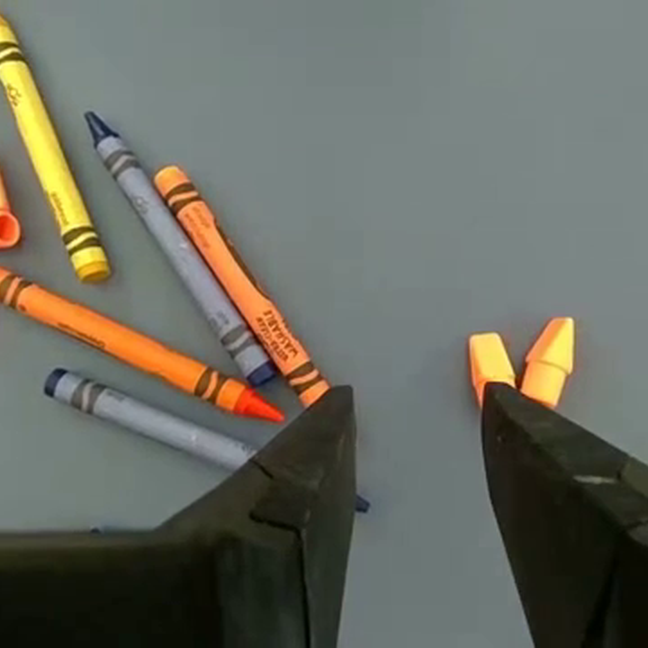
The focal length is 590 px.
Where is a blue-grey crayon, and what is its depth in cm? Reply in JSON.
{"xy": [117, 155], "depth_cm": 16.4}
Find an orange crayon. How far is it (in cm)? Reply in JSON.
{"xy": [177, 189], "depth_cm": 16.2}
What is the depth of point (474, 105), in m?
0.173
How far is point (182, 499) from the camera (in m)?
0.157
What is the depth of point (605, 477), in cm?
6.9
